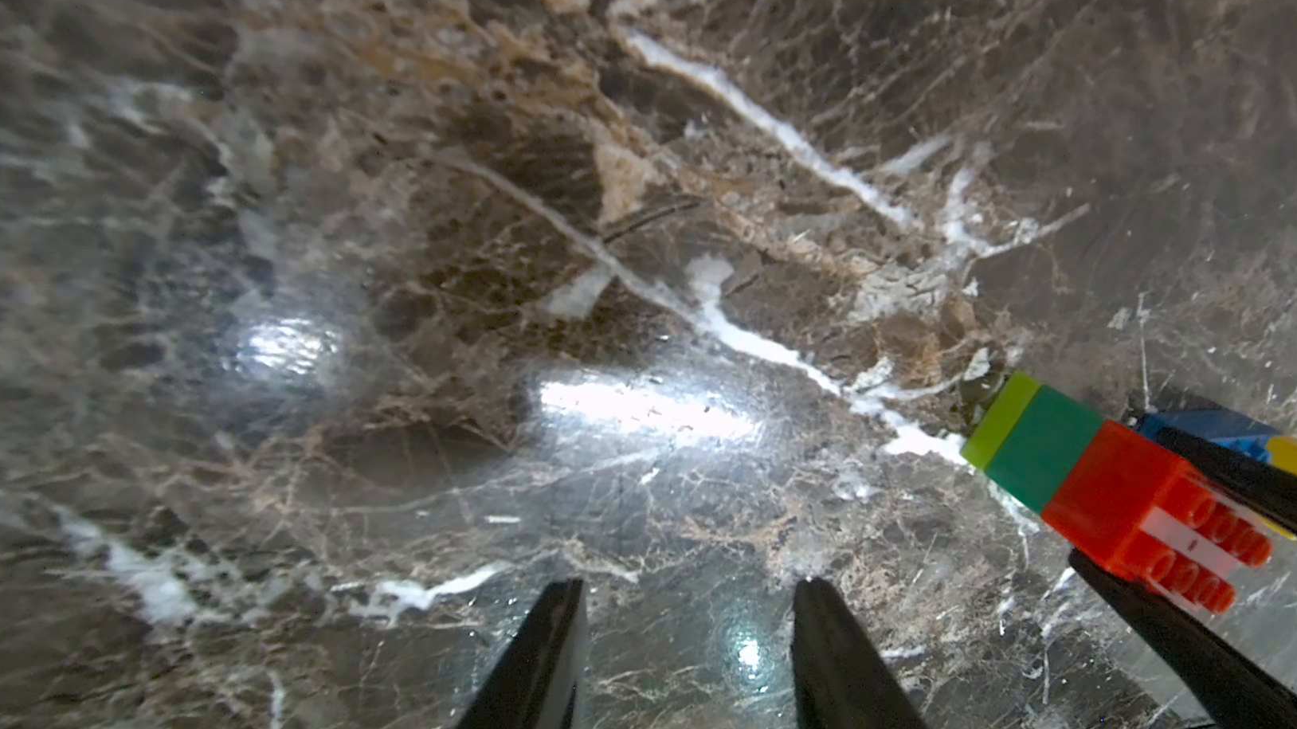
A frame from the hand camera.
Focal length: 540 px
Query: What's the distance to the lime brick near (1000, 425) from the camera position? In cm, please. A rough figure will do. Write numbers in words.
Result: seventeen centimetres
Query: Could you estimate how far the red brick near (1121, 495) is from the camera? In cm, please. A rough figure will do. Write numbers in words.
Result: fourteen centimetres
Query: Estimate depth: the dark-green brick near (1042, 453). In cm, please. A rough figure will do. Write numbers in words.
Result: sixteen centimetres
Query: How long is the dark-green brick near (1042, 453) in reality? In cm, please. A rough figure will do. Write numbers in words.
Result: three centimetres
Query: What's the spatial distance between the lime brick near (1000, 425) and the red brick near (1121, 495)? In cm, please. A rough figure will do. Write numbers in words.
Result: four centimetres
